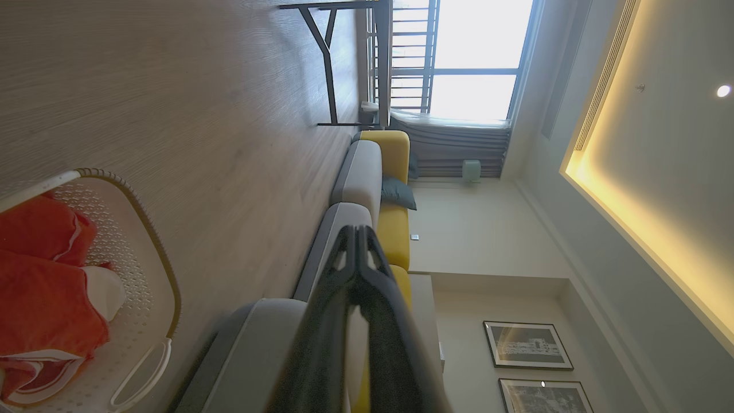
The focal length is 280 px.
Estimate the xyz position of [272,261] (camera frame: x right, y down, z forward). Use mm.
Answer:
(-383, 271, 1178)

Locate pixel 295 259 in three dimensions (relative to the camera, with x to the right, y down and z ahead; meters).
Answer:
(-0.354, 0.320, 1.443)

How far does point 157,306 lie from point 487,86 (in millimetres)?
4311

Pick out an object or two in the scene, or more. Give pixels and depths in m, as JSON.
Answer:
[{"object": "seat", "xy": [252, 343], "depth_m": 0.687}, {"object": "basket", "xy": [157, 286], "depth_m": 0.453}]

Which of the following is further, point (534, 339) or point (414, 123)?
point (414, 123)

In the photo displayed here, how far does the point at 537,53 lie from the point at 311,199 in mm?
3286

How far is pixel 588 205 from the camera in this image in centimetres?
266.7

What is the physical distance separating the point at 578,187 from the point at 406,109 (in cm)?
238.0

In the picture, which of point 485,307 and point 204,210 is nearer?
point 204,210

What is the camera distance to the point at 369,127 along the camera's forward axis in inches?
137.18

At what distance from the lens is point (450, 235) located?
3.13 m

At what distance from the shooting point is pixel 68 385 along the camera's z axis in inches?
13.96

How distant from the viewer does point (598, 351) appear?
2.15 m

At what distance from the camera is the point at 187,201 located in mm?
690

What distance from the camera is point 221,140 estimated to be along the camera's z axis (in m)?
0.82

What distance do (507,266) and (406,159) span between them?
1.52 meters

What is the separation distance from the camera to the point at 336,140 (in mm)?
2345

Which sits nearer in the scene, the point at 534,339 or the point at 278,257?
the point at 278,257
